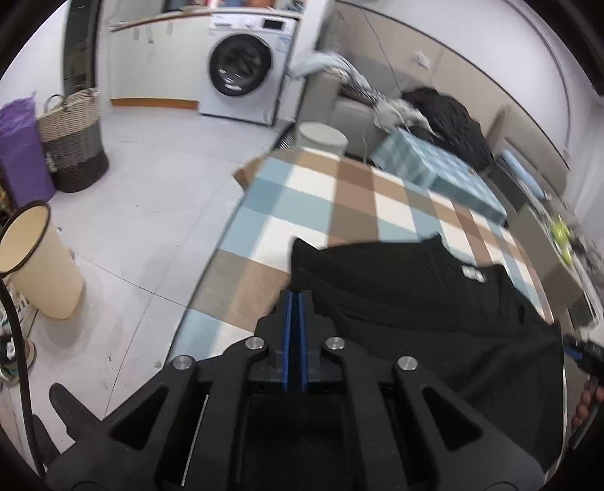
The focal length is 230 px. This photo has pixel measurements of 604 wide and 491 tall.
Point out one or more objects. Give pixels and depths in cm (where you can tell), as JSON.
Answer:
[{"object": "white stool", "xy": [322, 137], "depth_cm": 134.8}, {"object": "washing machine", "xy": [245, 64], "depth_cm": 146.2}, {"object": "wicker basket", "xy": [71, 144]}, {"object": "cream bin", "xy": [38, 261]}, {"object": "checked table", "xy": [321, 196], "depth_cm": 33.4}]

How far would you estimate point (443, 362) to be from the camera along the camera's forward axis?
176 mm

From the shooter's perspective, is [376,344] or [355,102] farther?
[355,102]

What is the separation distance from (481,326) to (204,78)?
7.387ft

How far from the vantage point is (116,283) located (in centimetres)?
64.1

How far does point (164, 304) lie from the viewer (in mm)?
654

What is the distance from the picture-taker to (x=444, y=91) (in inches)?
65.65

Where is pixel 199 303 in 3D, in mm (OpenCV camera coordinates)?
(-85, 59, 186)

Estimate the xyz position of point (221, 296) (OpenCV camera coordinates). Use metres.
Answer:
(-0.066, 0.053, 0.195)

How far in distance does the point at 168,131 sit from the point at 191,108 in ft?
1.862

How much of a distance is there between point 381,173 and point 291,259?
0.330 metres

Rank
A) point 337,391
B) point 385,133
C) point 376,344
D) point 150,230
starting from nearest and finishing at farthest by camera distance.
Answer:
point 337,391 < point 376,344 < point 150,230 < point 385,133

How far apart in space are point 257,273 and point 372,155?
1.585 metres

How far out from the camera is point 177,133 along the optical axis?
4.856 feet

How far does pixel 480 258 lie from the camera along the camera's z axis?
1.103ft

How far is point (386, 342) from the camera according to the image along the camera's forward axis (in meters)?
0.187

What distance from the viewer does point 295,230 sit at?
27.5 centimetres

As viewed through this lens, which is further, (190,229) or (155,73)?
(155,73)
